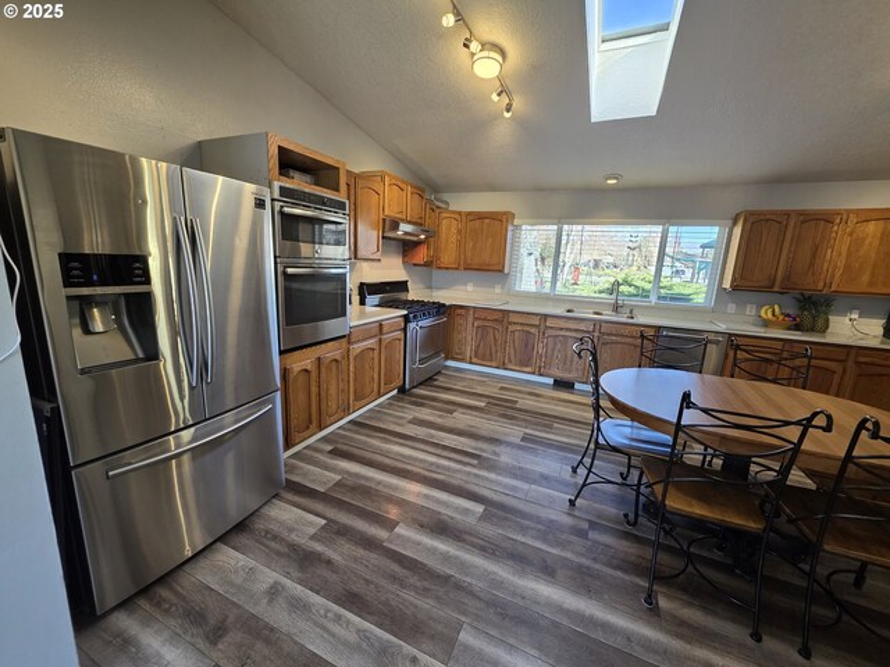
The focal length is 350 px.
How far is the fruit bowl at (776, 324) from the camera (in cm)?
367.8
